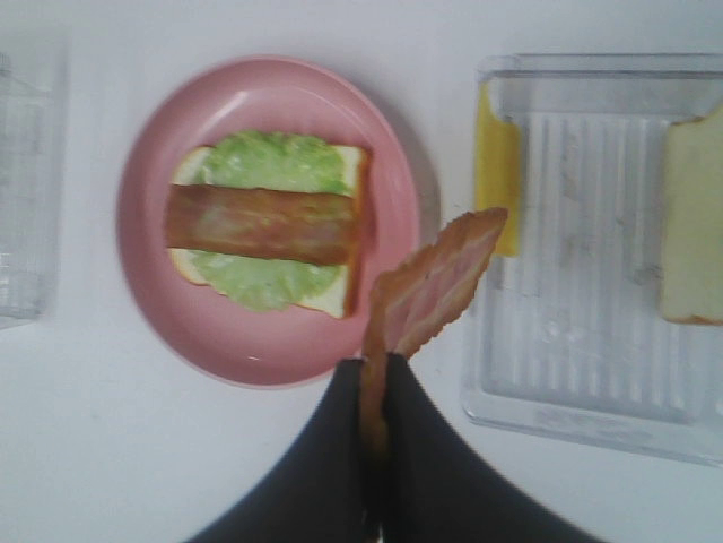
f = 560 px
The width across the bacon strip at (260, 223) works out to 43mm.
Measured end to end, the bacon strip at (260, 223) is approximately 121mm.
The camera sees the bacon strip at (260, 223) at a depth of 346mm.
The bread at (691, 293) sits 293mm from the camera.
